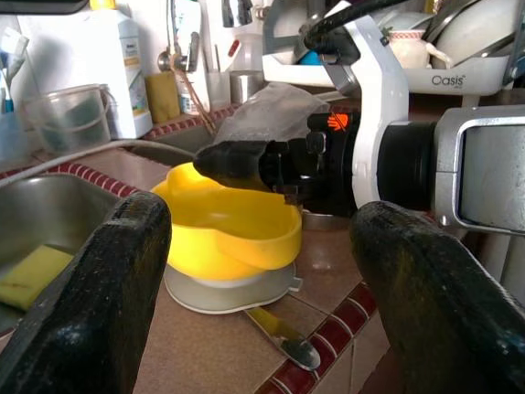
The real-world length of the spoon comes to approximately 5.1 centimetres.
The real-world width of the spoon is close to 1.4 centimetres.
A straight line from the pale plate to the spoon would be 4.5 centimetres long.
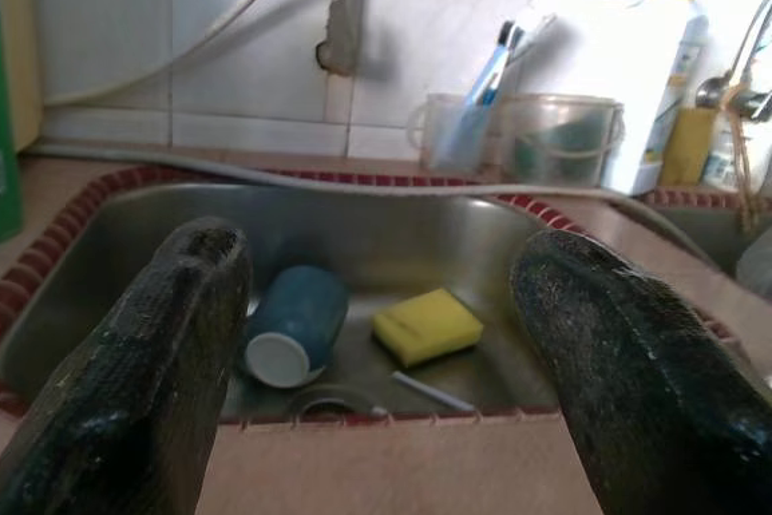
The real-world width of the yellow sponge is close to 9.8 centimetres.
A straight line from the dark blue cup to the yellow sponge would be 14.7 centimetres long.
